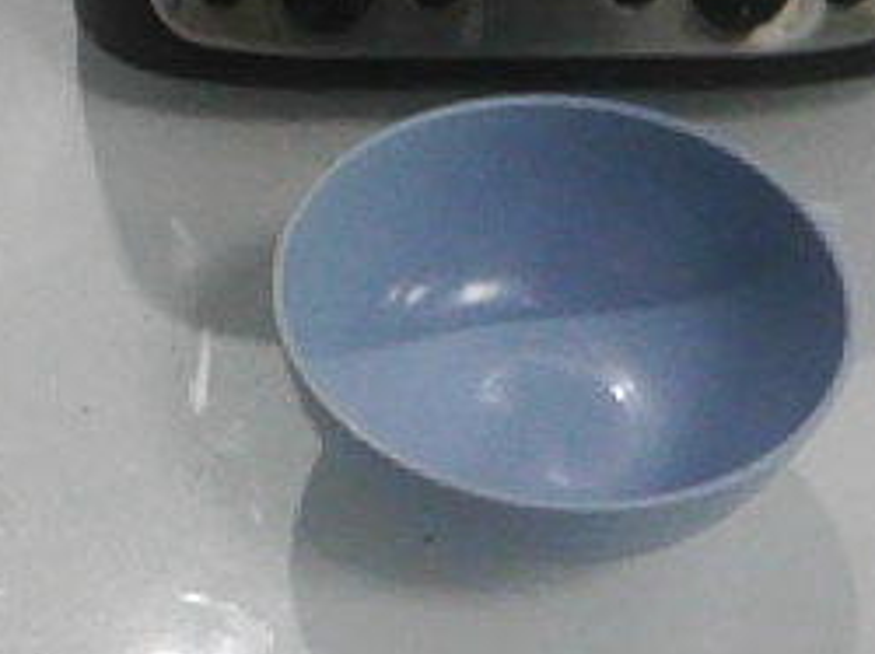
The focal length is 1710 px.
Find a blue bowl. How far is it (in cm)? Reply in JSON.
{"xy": [554, 302], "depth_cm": 46.5}
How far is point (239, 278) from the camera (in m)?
0.488
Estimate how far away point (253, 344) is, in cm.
47.2
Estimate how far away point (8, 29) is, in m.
0.555
